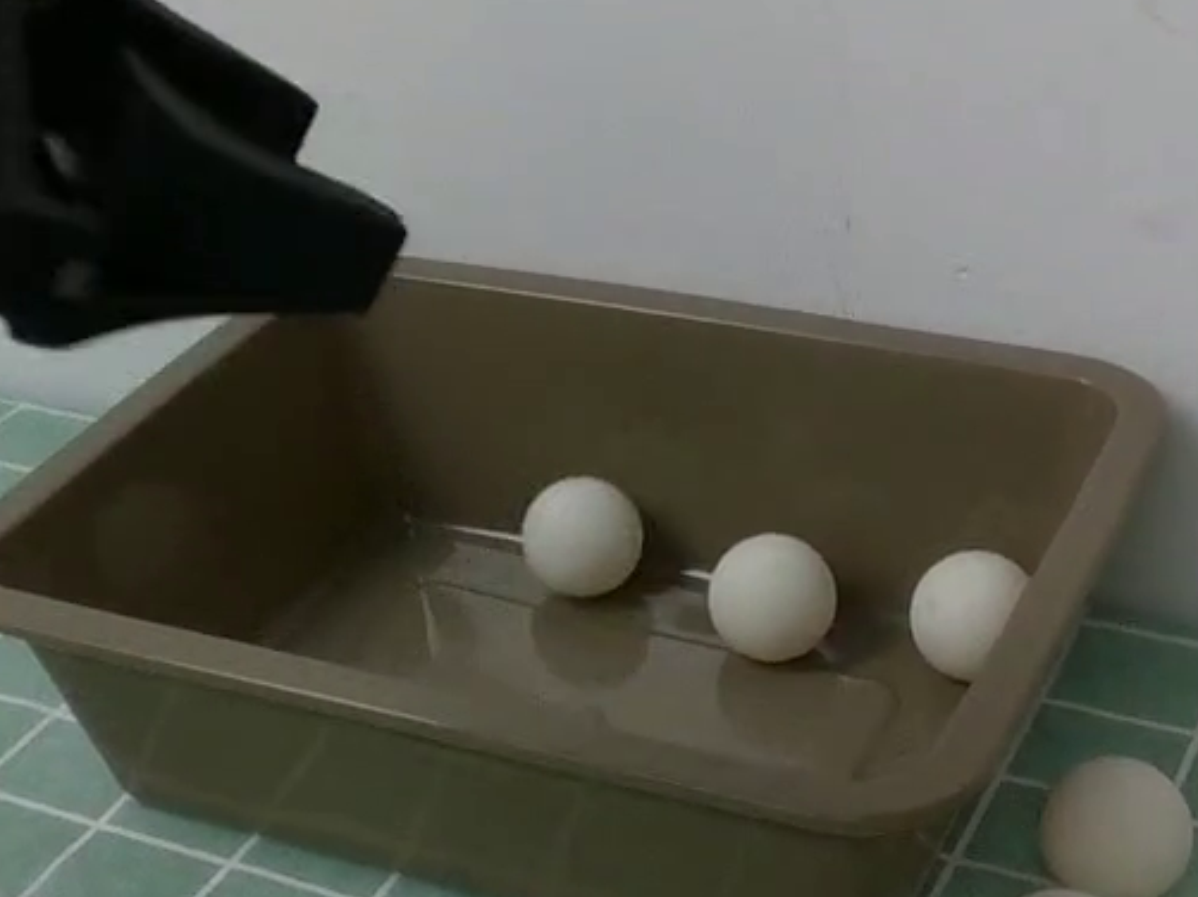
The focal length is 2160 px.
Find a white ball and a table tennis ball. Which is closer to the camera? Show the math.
White ball: at (1113, 807), depth ≈ 57.3 cm
Table tennis ball: at (583, 521), depth ≈ 69.9 cm
Compare the depths: 57.3 < 69.9
Answer: white ball
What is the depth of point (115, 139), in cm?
38.2
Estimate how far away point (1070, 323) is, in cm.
63.8
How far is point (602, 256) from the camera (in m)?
0.705
